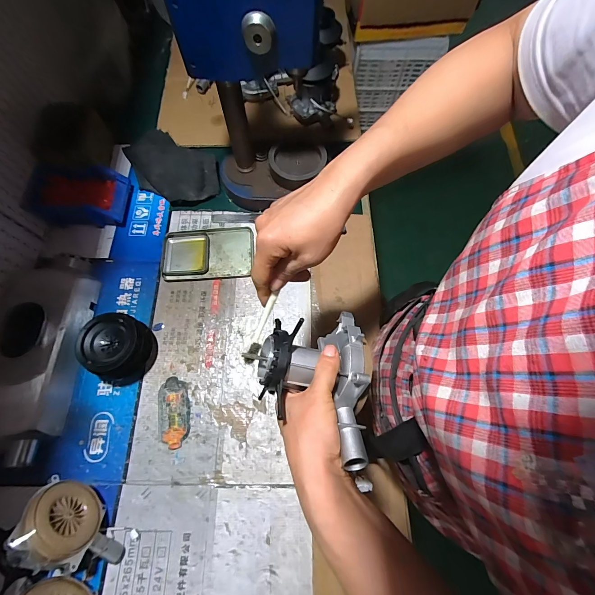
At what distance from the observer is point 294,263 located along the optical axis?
0.298 metres

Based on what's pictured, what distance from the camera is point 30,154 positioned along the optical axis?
621mm

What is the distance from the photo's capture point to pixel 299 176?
643mm

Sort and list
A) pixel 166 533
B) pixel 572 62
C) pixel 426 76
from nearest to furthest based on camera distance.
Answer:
pixel 572 62 → pixel 426 76 → pixel 166 533

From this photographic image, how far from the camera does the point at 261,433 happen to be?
1.815 ft

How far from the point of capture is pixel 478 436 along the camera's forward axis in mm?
187

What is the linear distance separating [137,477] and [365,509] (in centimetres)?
45.0

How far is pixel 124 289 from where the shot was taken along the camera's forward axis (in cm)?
64.1

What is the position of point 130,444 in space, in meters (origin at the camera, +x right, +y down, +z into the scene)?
(-0.297, 0.262, 0.548)

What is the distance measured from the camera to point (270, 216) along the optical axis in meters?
0.289

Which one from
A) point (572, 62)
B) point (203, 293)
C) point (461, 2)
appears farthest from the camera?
point (461, 2)

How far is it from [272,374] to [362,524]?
0.144 meters

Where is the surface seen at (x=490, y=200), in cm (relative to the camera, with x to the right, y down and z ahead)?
(74.8, -37.5, 119.6)

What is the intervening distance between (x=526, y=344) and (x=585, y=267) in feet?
0.154

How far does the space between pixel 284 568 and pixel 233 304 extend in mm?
456

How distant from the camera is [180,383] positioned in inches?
22.92

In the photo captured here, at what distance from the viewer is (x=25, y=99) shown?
0.617 meters

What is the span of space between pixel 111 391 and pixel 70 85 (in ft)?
2.190

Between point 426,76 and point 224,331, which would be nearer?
point 426,76

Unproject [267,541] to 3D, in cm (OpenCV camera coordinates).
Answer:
(-4.9, 39.7, 50.1)

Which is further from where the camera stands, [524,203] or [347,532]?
[347,532]

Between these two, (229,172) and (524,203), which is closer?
(524,203)

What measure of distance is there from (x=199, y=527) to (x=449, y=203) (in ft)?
4.290
